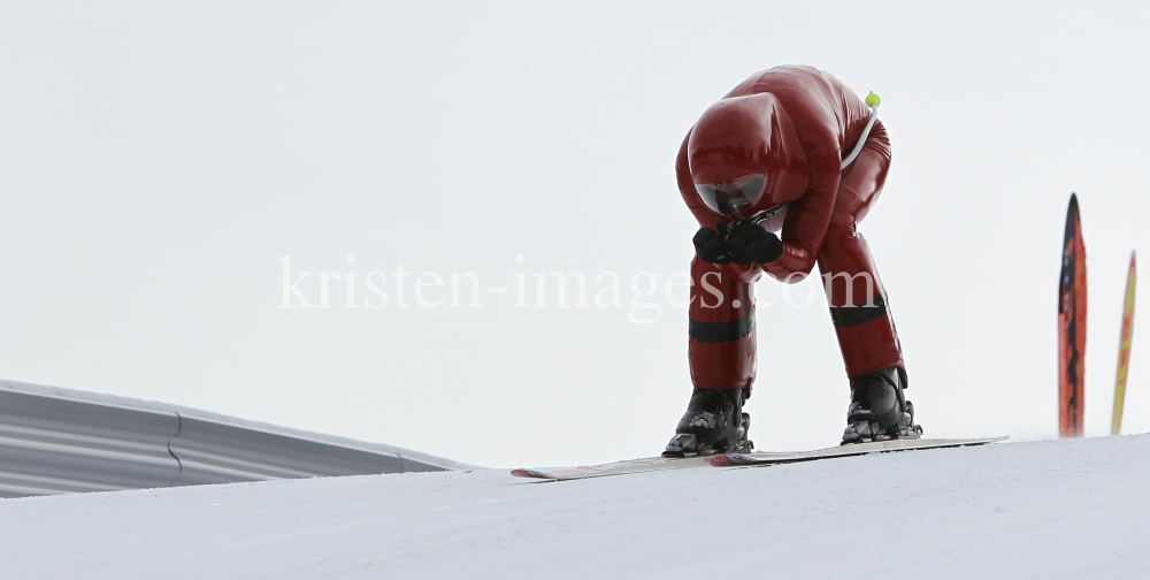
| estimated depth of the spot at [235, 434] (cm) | 497 |
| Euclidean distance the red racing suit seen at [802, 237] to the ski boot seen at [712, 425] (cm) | 66 |
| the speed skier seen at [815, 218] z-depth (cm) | 389 |
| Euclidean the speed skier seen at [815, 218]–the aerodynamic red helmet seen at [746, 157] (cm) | 34 |
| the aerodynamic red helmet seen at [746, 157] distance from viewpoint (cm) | 368 |
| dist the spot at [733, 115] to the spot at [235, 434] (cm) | 230 |
